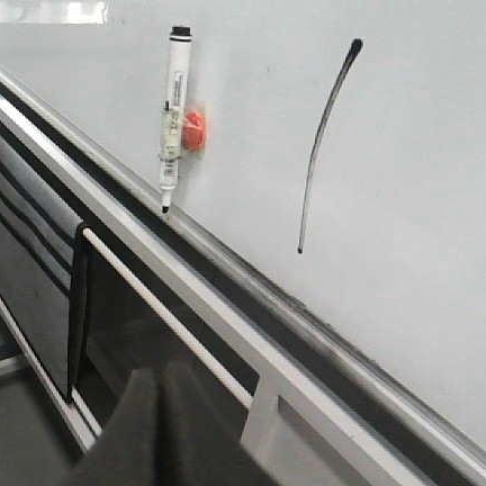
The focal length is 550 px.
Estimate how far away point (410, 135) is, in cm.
27.7
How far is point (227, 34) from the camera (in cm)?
37.2
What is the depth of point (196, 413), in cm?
9.0
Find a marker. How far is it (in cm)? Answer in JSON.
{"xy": [180, 36], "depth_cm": 37.8}
